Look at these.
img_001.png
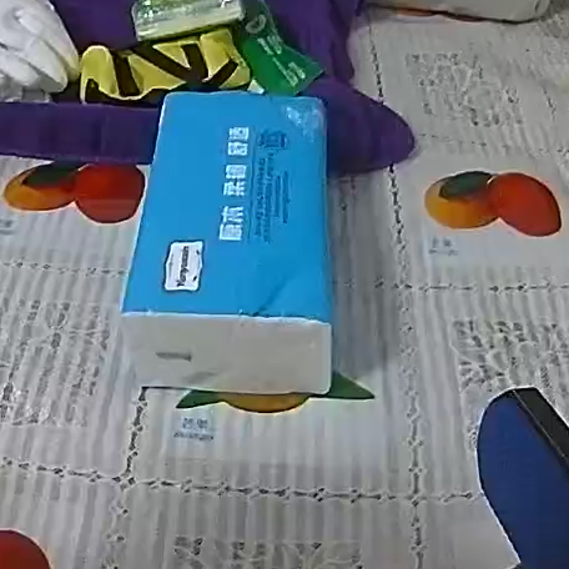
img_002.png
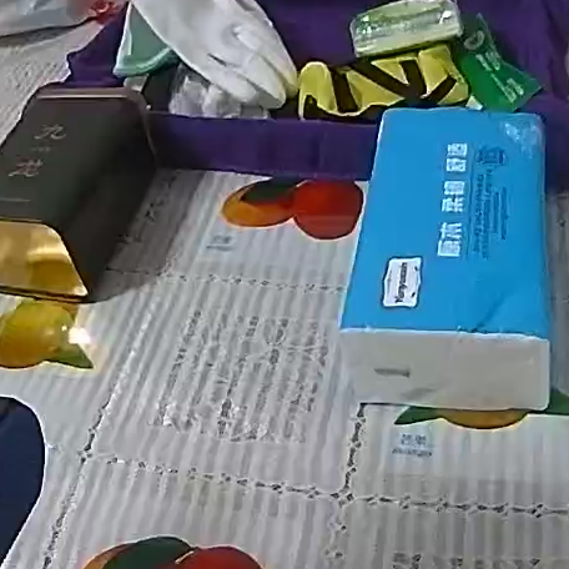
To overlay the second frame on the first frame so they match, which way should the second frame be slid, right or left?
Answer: Left
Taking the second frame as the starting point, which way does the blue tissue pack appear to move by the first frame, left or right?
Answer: Left
